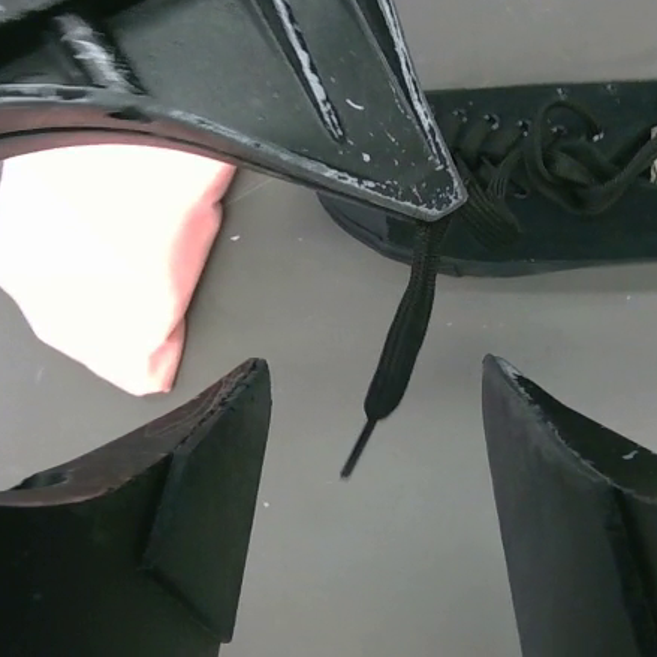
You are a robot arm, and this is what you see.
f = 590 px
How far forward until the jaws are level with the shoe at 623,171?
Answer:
81 millimetres
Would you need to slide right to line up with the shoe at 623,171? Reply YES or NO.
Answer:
YES
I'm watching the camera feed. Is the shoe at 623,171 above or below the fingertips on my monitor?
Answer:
above
